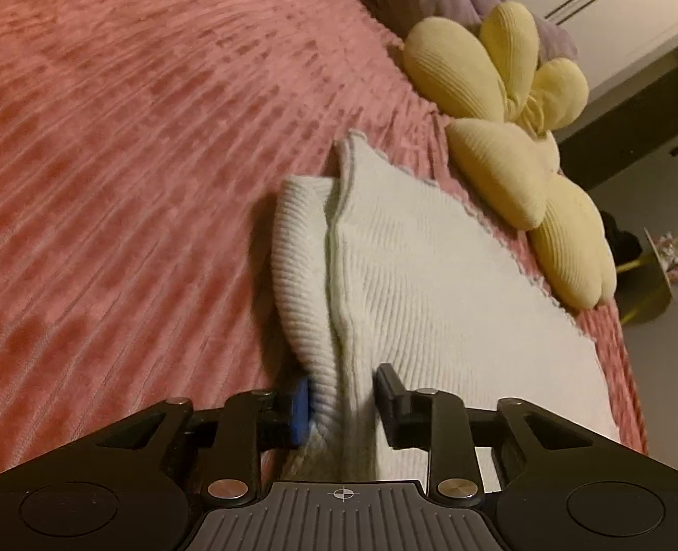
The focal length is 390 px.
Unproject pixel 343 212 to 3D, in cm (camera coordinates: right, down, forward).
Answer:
(0.2, -2.9, 18.3)

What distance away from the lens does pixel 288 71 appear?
262 millimetres

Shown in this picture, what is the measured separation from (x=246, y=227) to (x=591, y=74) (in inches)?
85.62

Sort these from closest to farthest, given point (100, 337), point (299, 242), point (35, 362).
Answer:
point (35, 362)
point (100, 337)
point (299, 242)

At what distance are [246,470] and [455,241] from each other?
0.218 m

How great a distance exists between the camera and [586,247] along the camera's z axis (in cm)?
43.1

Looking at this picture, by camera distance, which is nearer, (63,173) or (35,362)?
(35,362)

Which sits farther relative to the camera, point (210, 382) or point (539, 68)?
point (539, 68)

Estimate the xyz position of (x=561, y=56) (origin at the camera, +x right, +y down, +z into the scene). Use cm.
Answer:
(38.5, -38.4, 51.8)

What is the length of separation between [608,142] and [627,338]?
79.10 inches

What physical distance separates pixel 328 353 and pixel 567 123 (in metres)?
0.695

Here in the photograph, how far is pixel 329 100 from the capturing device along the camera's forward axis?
282 mm

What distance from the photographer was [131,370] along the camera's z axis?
115mm

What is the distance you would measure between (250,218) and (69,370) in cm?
11.1

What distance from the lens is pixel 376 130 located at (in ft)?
1.000

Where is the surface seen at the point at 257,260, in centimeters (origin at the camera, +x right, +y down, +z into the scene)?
(-3.7, -0.7, 17.7)

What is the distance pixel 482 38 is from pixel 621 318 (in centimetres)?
207.8

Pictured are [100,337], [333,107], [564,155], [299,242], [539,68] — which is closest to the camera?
[100,337]

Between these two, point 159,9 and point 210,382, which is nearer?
point 210,382

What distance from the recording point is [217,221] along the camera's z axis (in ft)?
0.559

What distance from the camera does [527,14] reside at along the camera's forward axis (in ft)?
1.434

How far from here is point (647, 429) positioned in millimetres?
1350

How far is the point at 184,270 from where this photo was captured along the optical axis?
14.9cm
